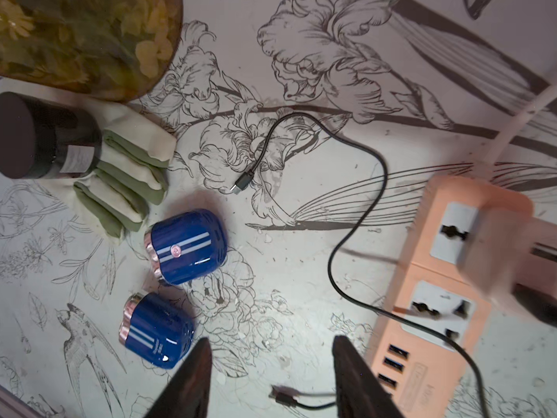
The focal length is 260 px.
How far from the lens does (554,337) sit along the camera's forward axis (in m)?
0.18

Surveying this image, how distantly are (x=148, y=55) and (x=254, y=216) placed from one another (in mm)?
156

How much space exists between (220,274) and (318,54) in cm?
19.7

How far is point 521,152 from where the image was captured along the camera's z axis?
173 mm

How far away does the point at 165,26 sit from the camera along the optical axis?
0.22m

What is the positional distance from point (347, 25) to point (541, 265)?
0.18m

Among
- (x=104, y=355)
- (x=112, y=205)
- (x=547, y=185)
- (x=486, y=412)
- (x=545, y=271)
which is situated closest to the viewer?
(x=545, y=271)

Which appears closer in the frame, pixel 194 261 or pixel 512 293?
pixel 512 293

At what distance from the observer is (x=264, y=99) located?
0.720ft

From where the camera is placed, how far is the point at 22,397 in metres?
0.38

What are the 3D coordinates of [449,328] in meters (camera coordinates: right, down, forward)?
(0.106, 0.069, 0.169)

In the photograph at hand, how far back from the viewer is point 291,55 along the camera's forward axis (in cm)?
20.9

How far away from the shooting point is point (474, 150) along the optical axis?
181 mm

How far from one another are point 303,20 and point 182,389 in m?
0.23

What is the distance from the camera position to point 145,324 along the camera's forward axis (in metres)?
0.24

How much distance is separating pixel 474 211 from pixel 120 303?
1.111 feet

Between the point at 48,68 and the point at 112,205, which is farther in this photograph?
the point at 112,205

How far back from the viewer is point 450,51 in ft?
0.58

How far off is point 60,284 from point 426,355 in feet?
1.30

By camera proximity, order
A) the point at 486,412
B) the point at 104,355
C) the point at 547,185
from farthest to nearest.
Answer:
1. the point at 104,355
2. the point at 486,412
3. the point at 547,185

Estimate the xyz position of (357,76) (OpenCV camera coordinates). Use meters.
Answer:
(0.058, -0.092, 0.196)

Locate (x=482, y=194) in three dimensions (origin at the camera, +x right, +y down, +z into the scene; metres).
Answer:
(0.117, -0.008, 0.154)

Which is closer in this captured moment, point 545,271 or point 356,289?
point 545,271
